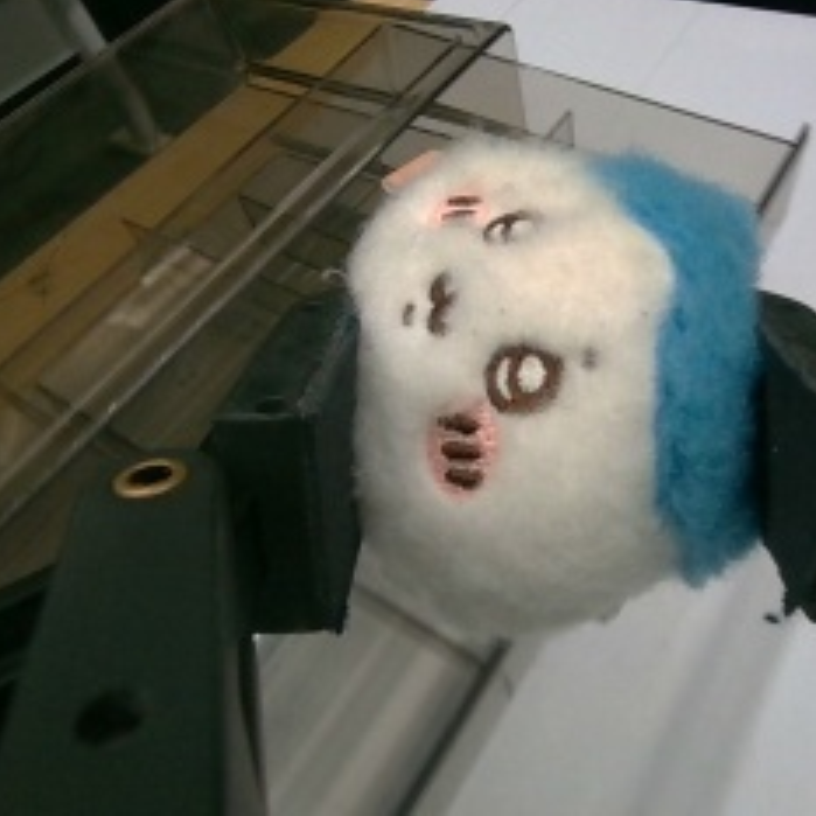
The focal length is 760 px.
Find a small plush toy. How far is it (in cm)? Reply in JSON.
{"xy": [551, 264], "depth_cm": 9.4}
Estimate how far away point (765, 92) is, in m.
0.35
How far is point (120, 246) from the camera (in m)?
0.27
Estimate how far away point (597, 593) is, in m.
0.10
